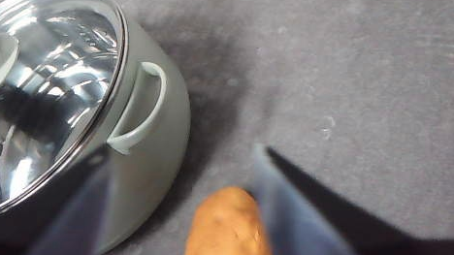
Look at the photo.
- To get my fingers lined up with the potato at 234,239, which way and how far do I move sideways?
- 1.4 in to the right
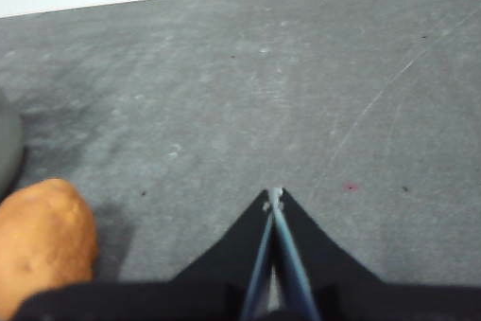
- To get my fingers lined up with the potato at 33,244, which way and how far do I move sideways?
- 5.1 in to the left
